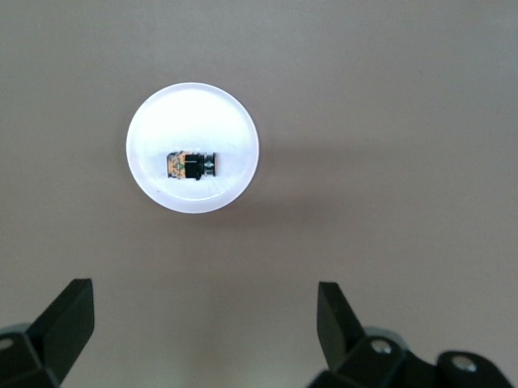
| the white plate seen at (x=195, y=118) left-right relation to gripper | left |
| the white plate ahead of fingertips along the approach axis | 38.5 cm |
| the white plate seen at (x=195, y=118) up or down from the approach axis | up |
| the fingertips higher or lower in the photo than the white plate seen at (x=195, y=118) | lower |
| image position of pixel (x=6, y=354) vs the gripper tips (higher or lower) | lower |
